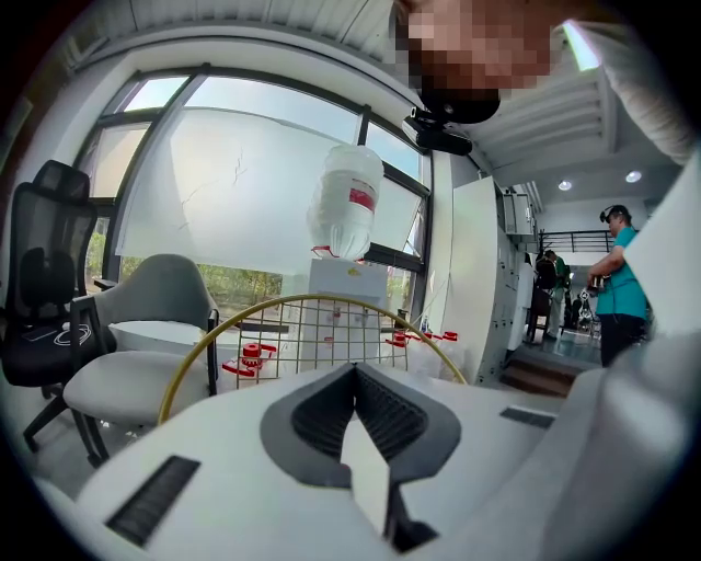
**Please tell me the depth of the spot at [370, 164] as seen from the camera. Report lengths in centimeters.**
56 centimetres

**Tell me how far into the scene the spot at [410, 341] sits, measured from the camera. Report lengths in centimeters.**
101 centimetres

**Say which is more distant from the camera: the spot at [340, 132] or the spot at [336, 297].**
The spot at [340, 132]

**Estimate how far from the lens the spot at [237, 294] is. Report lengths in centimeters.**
97 centimetres

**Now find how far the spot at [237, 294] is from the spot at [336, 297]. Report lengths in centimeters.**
93 centimetres

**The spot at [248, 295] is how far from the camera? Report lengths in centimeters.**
101 centimetres

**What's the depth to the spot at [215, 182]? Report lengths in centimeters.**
80 centimetres

